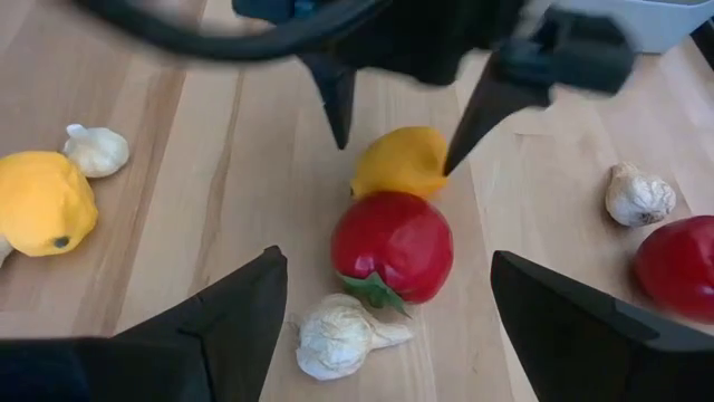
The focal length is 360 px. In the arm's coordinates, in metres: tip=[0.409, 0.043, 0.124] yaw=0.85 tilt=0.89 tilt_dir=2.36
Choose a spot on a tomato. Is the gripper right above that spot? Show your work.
Tomato: at (675, 252)
Going straight down, the gripper lands at: (365, 328)
Error right in the picture ≈ 0.197 m
Error up in the picture ≈ 0.050 m
Picture right, in the arm's axes = (cos(yaw), sin(yaw)) = (cos(0.85), sin(0.85)) = (0.660, 0.751)
Picture up, in the arm's axes = (-sin(yaw), cos(yaw)) = (-0.751, 0.660)
Move = error right · picture right + error up · picture up = 0.197 · (0.660, 0.751) + 0.050 · (-0.751, 0.660) = (0.092, 0.181) m
Target = tip + move = (0.409, 0.043) + (0.092, 0.181) = (0.501, 0.224) m
Distance to move = √(0.092² + 0.181²) = 0.203 m
Lined up (within 0.02 m)? 0.203 ≥ 0.02, so no
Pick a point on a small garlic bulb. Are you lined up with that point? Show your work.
Small garlic bulb: at (95, 146)
Going straight down, the gripper lands at: (365, 328)
Error right in the picture ≈ -0.177 m
Error up in the picture ≈ 0.109 m
Picture right, in the arm's axes = (cos(yaw), sin(yaw)) = (cos(0.85), sin(0.85)) = (0.660, 0.751)
Picture up, in the arm's axes = (-sin(yaw), cos(yaw)) = (-0.751, 0.660)
Move = error right · picture right + error up · picture up = -0.177 · (0.660, 0.751) + 0.109 · (-0.751, 0.660) = (-0.199, -0.061) m
Target = tip + move = (0.409, 0.043) + (-0.199, -0.061) = (0.210, -0.018) m
Distance to move = √((-0.199)² + (-0.061)²) = 0.208 m
Lined up (within 0.02 m)? 0.208 ≥ 0.02, so no
